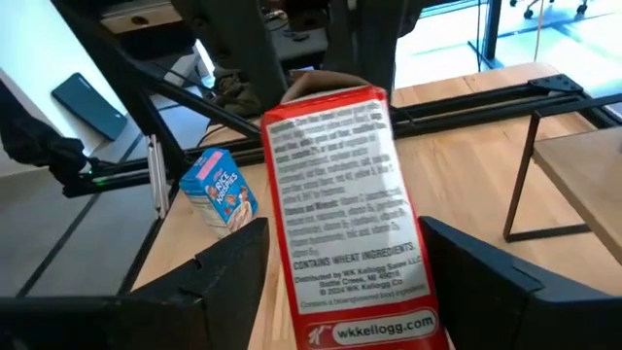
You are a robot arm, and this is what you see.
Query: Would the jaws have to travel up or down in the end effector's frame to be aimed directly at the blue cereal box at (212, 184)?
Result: Down
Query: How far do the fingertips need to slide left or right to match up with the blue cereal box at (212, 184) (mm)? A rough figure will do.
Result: Left by 153 mm
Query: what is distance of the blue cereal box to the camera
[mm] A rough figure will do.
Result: Approximately 425 mm
